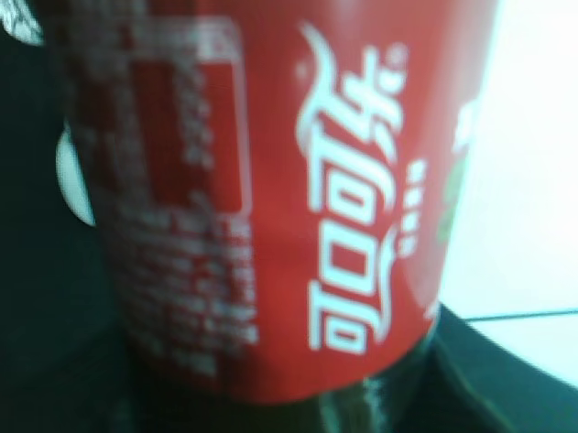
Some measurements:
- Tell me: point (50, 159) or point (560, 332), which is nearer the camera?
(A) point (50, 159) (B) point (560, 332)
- (A)
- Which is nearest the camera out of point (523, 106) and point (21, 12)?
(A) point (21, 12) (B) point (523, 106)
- (A)
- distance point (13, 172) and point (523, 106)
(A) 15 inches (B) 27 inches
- (A)
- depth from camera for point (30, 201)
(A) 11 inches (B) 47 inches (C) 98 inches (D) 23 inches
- (A)
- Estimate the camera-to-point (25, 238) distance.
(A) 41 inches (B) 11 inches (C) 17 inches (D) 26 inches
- (B)
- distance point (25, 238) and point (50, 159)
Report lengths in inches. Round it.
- 2 inches
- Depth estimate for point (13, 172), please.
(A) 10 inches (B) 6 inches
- (A)
